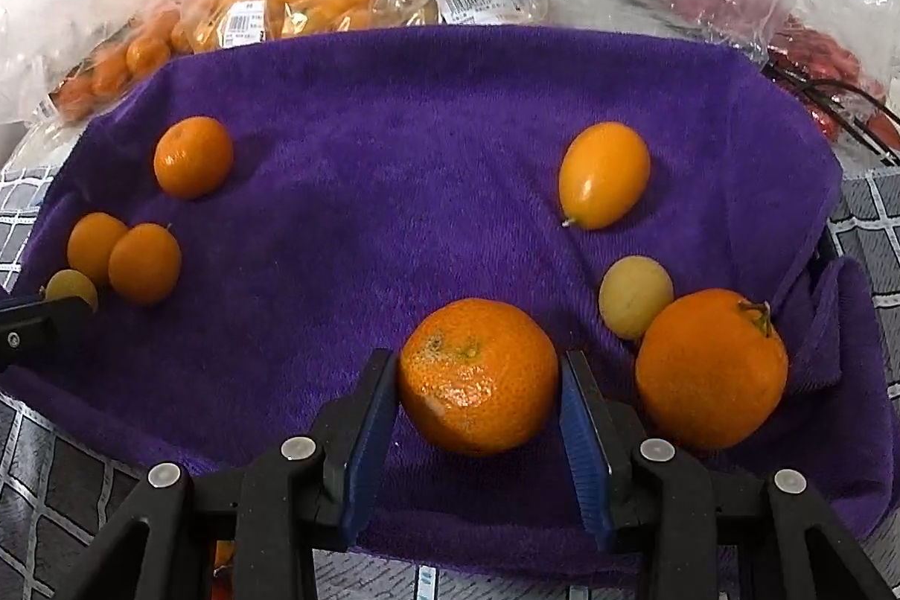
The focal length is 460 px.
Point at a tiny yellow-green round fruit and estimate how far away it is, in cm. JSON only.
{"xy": [636, 289], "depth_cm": 12.9}
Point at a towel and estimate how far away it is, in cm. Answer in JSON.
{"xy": [392, 184], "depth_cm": 18.6}
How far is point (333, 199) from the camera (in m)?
0.18
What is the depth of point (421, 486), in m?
0.12
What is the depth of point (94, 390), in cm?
13.3
